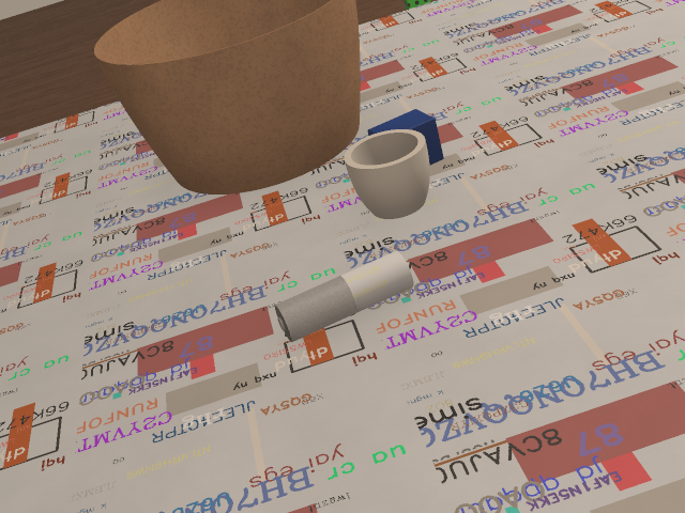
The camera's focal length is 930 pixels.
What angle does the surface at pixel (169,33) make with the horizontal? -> approx. 83 degrees
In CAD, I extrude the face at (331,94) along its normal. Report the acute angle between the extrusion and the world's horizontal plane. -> approx. 12 degrees
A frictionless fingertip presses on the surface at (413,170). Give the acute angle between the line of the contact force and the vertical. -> approx. 87 degrees
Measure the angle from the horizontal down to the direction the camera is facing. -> approx. 30 degrees
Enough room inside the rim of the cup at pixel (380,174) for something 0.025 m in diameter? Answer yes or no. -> yes
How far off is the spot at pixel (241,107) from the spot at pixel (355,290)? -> approx. 0.179 m
